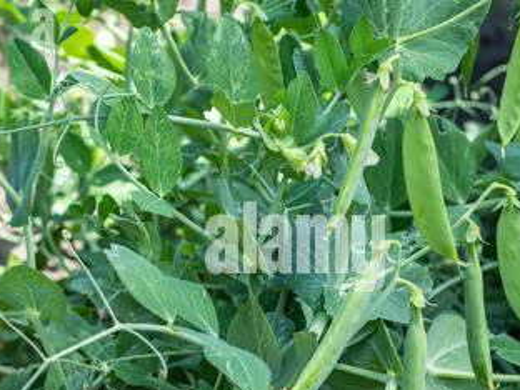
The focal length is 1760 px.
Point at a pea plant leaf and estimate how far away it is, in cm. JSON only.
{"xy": [162, 290], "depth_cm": 79.7}
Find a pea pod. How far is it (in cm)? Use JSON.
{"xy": [414, 389], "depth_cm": 78.5}
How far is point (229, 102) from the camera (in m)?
0.832
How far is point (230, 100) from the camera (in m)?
0.837
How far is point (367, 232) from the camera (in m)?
0.871
